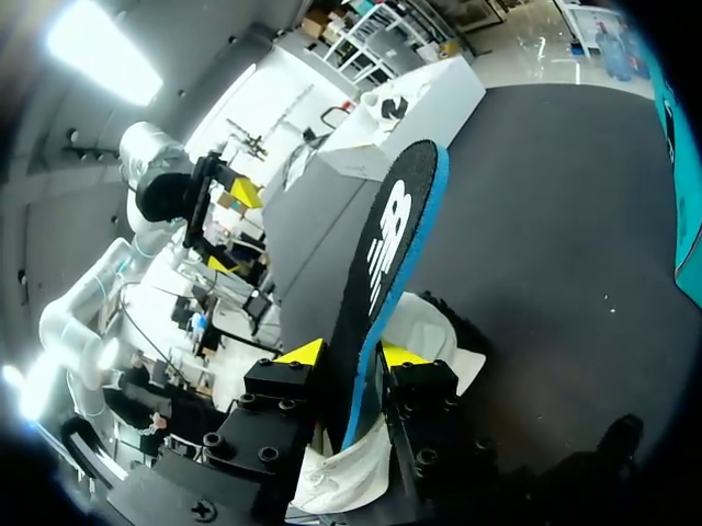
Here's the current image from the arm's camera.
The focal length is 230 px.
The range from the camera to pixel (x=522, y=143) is 22.4 centimetres.
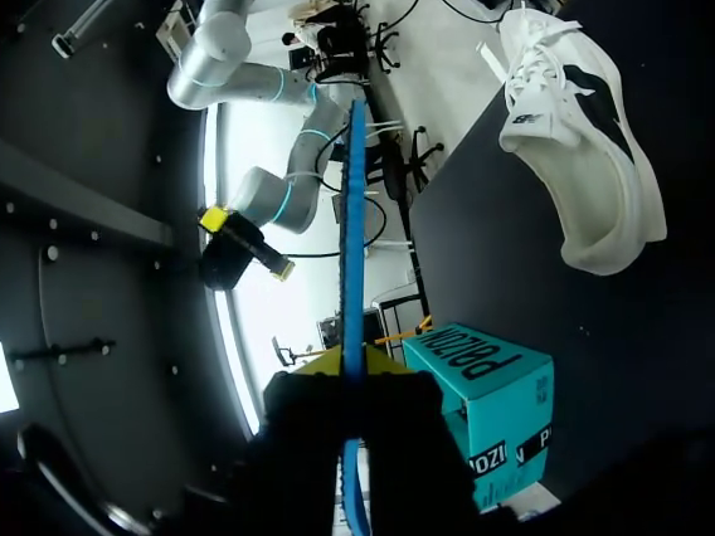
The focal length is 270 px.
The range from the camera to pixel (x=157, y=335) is 254.4 centimetres.
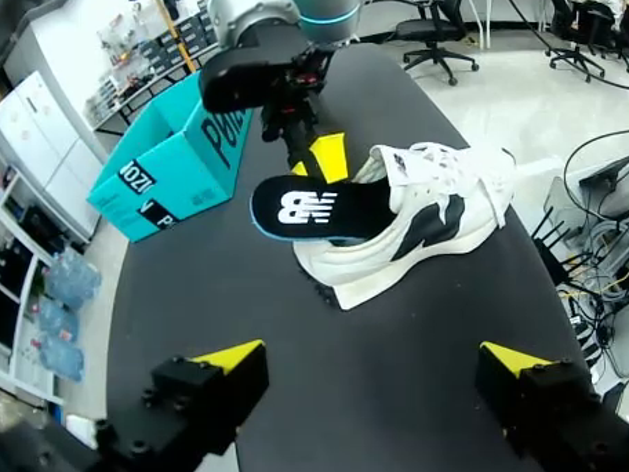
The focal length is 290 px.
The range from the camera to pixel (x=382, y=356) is 27.2 centimetres.
